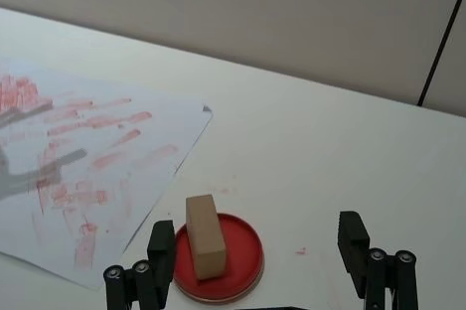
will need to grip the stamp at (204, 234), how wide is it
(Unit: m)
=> Looks like 0.021 metres.
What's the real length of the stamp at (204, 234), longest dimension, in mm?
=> Best guess, 52 millimetres.
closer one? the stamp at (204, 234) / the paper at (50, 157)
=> Should be the stamp.
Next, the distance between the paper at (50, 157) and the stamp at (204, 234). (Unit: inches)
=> About 7.3 inches apart.
